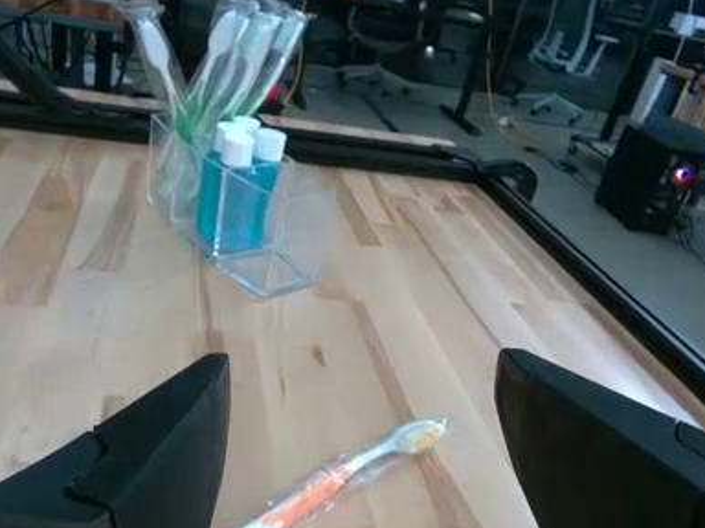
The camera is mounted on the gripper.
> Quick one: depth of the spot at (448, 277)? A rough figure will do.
Roughly 0.52 m.
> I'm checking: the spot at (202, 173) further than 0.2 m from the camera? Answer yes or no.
Yes.
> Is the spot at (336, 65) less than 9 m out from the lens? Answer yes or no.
Yes.
